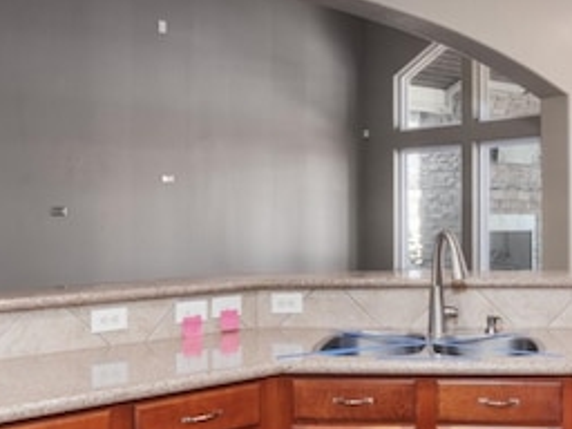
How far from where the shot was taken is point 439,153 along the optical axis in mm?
7809

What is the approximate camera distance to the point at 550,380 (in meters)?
2.31

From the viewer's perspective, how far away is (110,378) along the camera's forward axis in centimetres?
232

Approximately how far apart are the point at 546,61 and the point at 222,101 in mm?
3850

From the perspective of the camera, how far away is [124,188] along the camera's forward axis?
22.5 ft

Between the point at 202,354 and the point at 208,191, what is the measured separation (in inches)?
186

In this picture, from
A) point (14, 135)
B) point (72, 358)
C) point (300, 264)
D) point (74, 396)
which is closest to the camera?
point (74, 396)

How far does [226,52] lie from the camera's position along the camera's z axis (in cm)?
751

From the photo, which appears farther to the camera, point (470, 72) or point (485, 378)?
point (470, 72)

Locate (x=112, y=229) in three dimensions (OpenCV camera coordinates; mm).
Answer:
(-1369, 130, 6778)

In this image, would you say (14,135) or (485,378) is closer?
(485,378)

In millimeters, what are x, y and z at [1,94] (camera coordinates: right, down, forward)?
(-2073, -877, 6415)

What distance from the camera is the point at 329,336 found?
2892 mm

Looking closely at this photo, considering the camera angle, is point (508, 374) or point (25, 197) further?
point (25, 197)

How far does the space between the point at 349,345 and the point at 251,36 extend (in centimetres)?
528

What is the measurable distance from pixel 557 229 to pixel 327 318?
190cm

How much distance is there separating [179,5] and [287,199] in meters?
2.00

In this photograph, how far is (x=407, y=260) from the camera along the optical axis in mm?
8123

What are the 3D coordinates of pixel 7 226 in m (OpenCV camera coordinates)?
(-2.03, 0.11, 6.37)

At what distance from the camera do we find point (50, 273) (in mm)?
6515

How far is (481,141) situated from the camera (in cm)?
728

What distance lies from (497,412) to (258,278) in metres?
1.24

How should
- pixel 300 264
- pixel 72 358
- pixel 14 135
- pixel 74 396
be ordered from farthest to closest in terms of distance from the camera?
pixel 300 264, pixel 14 135, pixel 72 358, pixel 74 396
